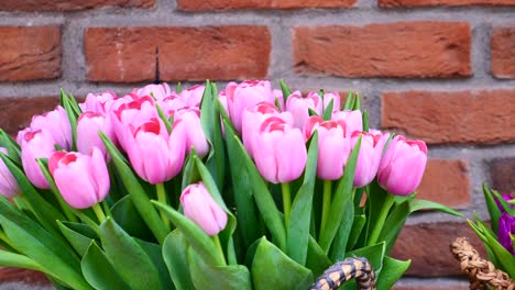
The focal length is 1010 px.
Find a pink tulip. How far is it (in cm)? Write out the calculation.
Pixel: (280, 151)
Opposite edges: (272, 116), (286, 181)
Size in the image = √((286 - 272)² + (181 - 116)²) = 66 px
Physical size ≈ 5.3 cm
Distance from the camera = focal length · physical size / size in the image = 1010 · 5.3 / 66 = 81.1 cm
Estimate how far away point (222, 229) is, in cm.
79.9
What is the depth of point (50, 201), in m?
0.908
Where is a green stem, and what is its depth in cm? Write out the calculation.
Pixel: (326, 204)
Opposite edges: (321, 235), (328, 180)
Size in the image = √((328 - 321)² + (235 - 180)²) = 55 px
Physical size ≈ 4.8 cm
Distance from the camera = focal length · physical size / size in the image = 1010 · 4.8 / 55 = 88.1 cm
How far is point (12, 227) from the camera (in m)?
0.853
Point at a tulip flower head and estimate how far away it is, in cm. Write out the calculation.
Pixel: (80, 177)
Opposite edges: (54, 153), (105, 198)
Size in the image = √((105 - 54)² + (198 - 153)²) = 68 px
Physical size ≈ 5.4 cm
Distance from the camera = focal length · physical size / size in the image = 1010 · 5.4 / 68 = 80.2 cm
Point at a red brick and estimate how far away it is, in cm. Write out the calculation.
Pixel: (177, 54)
Opposite edges: (87, 54), (270, 49)
Size in the image = √((270 - 87)² + (54 - 49)²) = 183 px
Physical size ≈ 23.6 cm
Distance from the camera = focal length · physical size / size in the image = 1010 · 23.6 / 183 = 130.3 cm
